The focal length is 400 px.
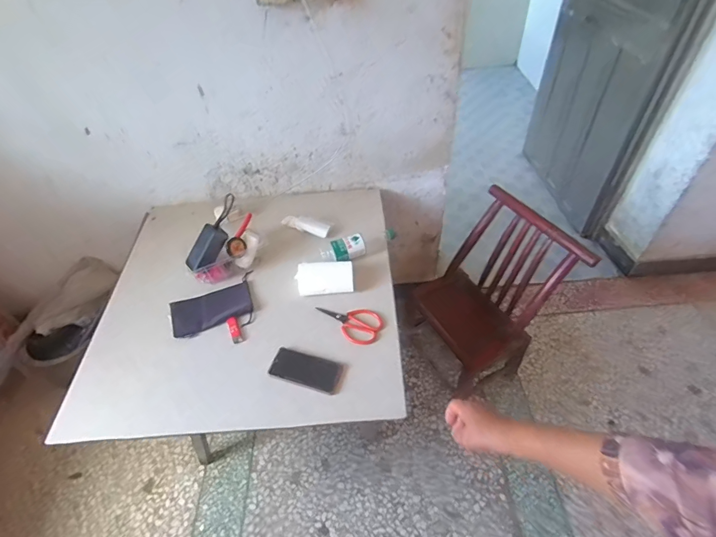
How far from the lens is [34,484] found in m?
1.302

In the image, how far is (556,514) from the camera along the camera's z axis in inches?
46.12

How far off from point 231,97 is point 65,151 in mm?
549

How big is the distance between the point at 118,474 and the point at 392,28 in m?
1.572

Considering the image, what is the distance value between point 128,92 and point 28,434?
4.099 ft

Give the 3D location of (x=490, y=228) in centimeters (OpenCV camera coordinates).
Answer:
(64.7, -19.5, 194.7)

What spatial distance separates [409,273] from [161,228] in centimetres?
91.6

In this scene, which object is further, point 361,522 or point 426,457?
point 426,457

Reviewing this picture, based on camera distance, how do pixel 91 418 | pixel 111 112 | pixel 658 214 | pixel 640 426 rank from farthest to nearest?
1. pixel 658 214
2. pixel 640 426
3. pixel 111 112
4. pixel 91 418

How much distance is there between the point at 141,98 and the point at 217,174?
0.926 ft

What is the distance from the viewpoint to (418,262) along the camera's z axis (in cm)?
158.5

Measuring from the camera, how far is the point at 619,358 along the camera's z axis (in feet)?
4.788

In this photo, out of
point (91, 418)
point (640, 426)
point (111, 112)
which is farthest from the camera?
point (640, 426)

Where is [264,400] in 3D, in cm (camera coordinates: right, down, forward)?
(-20.7, 29.1, 87.9)

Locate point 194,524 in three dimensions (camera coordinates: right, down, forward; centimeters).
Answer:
(-50.2, 78.6, 122.4)

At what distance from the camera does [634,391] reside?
4.543ft

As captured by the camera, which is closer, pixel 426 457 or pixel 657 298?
pixel 426 457

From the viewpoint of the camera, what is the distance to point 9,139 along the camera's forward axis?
1182 mm

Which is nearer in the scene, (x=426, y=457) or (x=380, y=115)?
(x=380, y=115)

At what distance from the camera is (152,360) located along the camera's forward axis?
0.965m

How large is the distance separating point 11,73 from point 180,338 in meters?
0.813

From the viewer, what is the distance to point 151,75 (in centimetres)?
105.5

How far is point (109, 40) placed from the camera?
1.001 metres
